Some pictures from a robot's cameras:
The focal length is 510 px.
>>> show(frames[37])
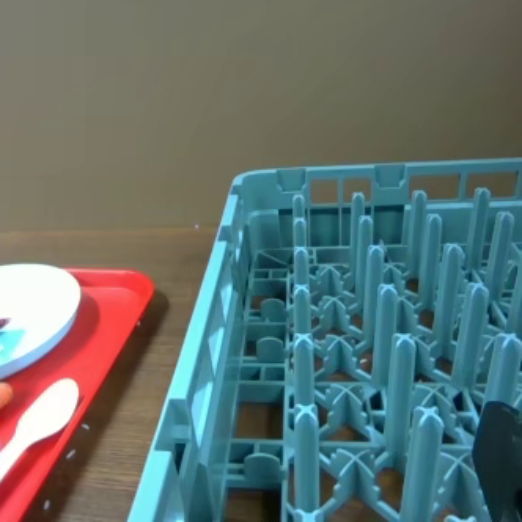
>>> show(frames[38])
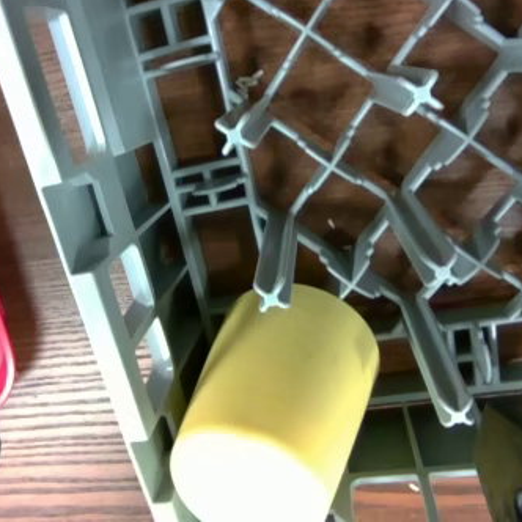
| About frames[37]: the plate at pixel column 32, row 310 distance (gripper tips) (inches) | 17 |
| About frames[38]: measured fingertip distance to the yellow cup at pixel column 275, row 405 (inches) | 3 |
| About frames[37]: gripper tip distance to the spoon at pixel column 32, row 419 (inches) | 12 |
